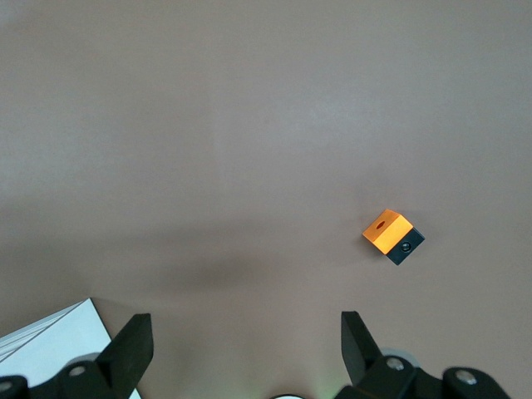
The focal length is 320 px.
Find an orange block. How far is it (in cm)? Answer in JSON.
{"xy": [391, 228], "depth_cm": 57.2}
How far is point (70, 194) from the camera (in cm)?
65.4
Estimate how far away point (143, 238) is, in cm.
66.1
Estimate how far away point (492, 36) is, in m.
0.59
